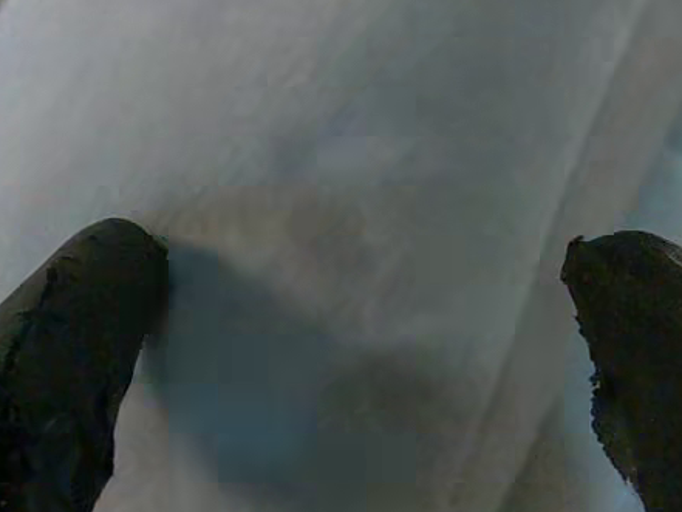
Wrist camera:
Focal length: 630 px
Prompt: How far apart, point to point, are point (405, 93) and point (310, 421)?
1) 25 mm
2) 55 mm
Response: 2)

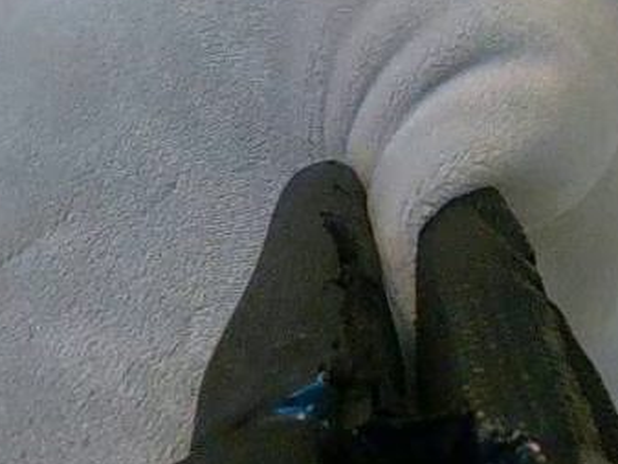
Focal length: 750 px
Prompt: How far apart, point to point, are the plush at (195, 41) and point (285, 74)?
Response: 18 mm.

